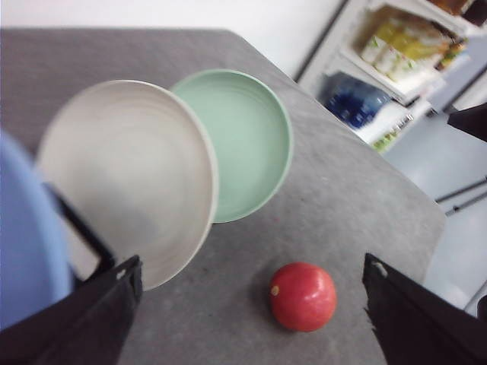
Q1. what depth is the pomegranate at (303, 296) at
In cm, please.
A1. 39.6 centimeters

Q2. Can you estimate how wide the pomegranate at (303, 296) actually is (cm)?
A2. 8.2 centimeters

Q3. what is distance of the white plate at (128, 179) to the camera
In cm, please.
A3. 36.7 centimeters

